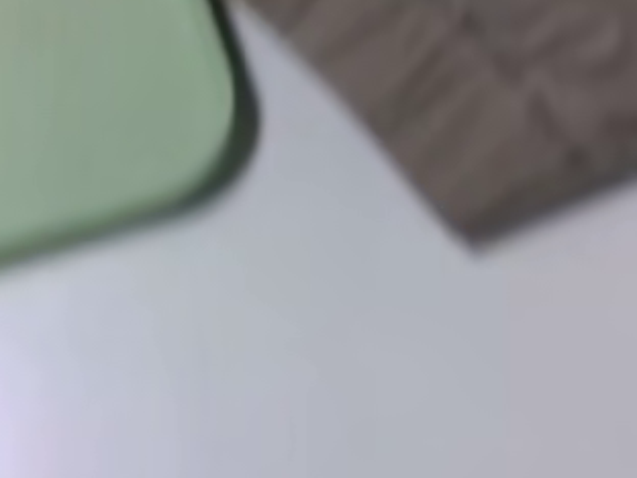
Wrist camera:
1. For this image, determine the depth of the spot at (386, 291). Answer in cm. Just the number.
34.9
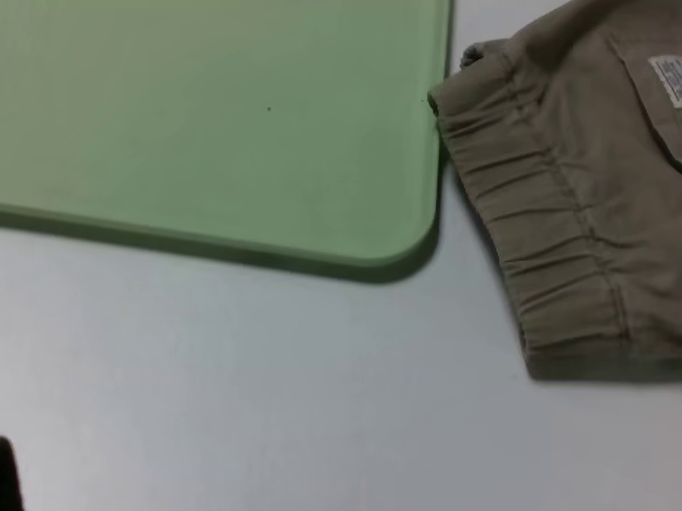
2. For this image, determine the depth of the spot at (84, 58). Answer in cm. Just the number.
44.4
